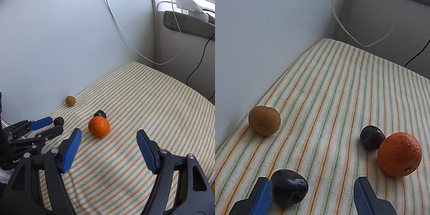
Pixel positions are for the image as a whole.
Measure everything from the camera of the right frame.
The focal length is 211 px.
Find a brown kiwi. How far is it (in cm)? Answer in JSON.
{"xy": [264, 120], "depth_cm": 16.7}
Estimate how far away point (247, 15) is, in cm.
12.2
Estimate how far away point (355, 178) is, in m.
0.162
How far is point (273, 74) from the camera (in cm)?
21.8
